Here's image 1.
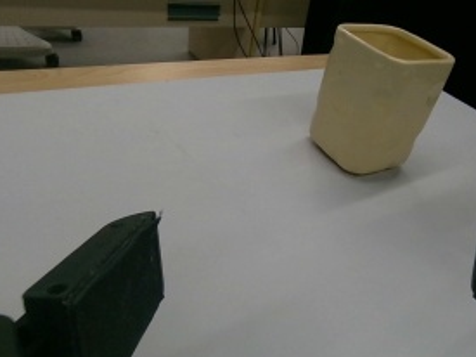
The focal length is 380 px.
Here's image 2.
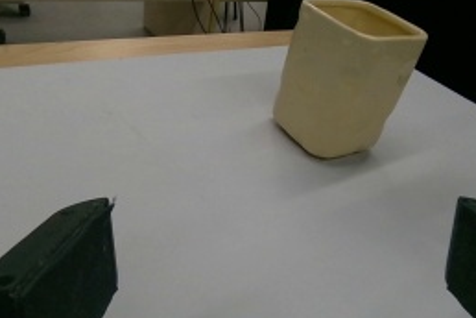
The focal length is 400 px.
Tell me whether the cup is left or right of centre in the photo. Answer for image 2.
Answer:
Right
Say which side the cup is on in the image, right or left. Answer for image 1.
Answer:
Right
